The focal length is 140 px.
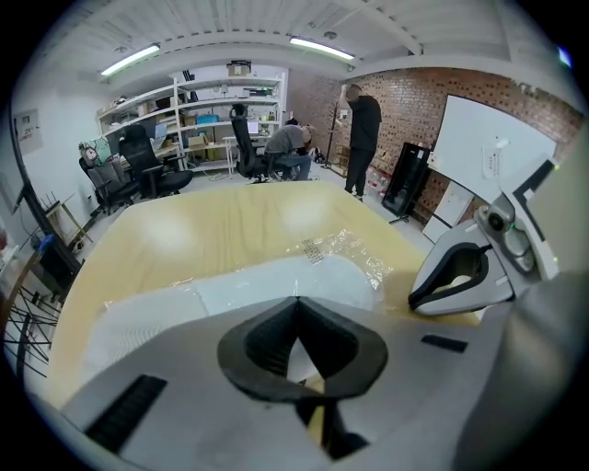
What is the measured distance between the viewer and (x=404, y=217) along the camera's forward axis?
1.686 m

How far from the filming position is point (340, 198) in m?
0.322

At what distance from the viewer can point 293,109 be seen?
5.676 metres

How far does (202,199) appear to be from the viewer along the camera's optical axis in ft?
0.898

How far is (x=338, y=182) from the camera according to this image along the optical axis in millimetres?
2712

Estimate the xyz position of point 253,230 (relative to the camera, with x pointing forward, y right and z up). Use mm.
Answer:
(208, -65, -1)

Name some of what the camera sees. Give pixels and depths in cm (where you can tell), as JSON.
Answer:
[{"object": "white slipper", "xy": [275, 281]}, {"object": "shiny bag", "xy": [346, 248], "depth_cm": 19.3}]

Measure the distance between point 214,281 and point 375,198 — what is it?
2.686m

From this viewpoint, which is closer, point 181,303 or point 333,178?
point 181,303

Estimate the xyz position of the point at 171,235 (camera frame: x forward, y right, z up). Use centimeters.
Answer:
(18.1, -20.1, -0.8)

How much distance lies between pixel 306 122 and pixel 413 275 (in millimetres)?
6458

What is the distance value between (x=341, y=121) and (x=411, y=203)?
2.837m

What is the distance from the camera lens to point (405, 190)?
1656mm

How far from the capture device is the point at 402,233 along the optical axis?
153.9cm

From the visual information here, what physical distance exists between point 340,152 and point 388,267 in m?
3.918

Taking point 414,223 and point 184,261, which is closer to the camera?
point 184,261

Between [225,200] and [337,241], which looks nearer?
[337,241]

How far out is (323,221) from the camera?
0.242m
